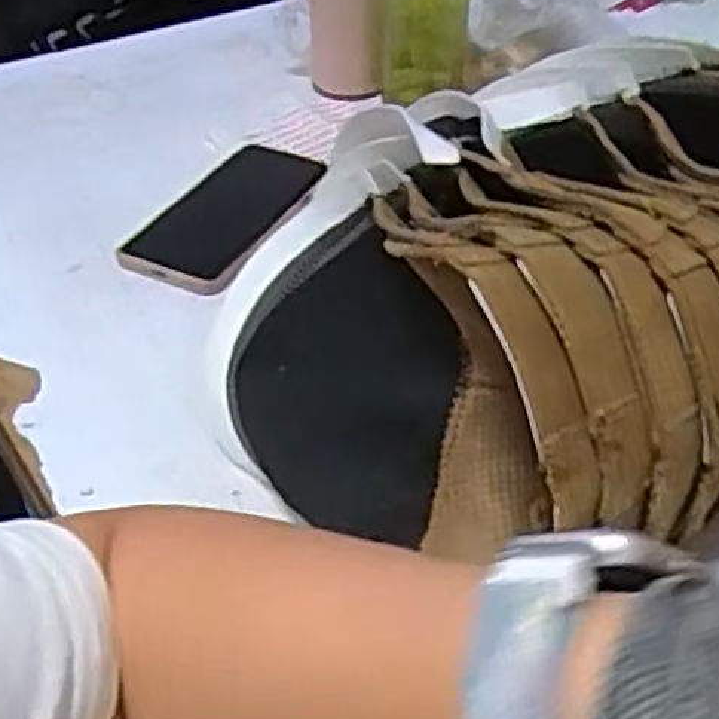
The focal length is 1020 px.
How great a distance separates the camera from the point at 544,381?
394 millimetres

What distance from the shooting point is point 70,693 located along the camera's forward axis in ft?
0.967

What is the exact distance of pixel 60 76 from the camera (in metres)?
0.895

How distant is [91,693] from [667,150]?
349mm

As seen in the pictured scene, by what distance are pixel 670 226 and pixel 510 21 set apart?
14.27 inches

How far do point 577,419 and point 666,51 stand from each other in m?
0.230

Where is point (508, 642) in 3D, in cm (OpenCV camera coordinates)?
(3.1, 5.8, 21.3)

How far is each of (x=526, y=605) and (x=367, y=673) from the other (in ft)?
0.198

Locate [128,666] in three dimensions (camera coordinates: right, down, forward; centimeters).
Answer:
(-6.9, 9.2, 32.0)

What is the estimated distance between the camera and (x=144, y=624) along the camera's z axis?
318 millimetres

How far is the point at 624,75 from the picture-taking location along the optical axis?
1.673ft

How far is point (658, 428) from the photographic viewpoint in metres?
0.406

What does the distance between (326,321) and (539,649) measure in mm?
331

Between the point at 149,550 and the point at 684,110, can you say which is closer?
the point at 149,550

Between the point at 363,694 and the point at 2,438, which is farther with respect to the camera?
the point at 2,438

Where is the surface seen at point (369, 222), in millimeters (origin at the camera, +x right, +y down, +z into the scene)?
(5, -70, 516)

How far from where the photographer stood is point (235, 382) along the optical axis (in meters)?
0.551

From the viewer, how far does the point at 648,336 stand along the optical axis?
1.327 feet

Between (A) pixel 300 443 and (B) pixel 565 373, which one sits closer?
(B) pixel 565 373

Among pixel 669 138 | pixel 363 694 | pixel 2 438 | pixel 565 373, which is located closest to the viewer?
pixel 363 694

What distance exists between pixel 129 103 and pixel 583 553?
72.5 cm

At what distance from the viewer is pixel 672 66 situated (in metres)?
0.511

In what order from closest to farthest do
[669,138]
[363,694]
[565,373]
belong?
[363,694]
[565,373]
[669,138]
